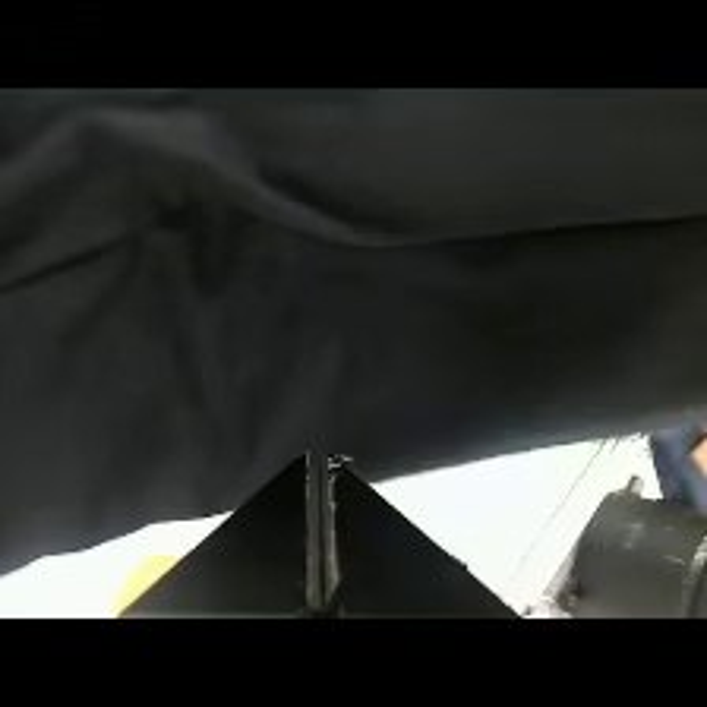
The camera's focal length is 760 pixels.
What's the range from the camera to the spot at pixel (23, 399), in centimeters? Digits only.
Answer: 24.3
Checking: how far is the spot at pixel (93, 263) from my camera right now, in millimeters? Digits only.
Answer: 254
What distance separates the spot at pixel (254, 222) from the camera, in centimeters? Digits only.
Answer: 29.1
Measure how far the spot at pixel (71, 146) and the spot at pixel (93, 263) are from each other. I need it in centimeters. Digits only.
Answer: 3.8
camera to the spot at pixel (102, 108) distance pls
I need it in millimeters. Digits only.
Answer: 243
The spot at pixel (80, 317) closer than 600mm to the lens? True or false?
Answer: True
